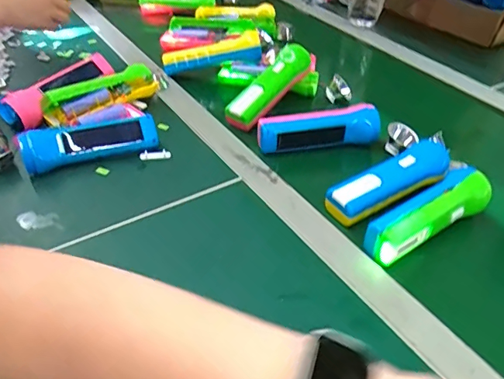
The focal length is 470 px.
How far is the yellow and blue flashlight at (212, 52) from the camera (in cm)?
72.2
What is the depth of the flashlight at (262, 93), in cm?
66.7
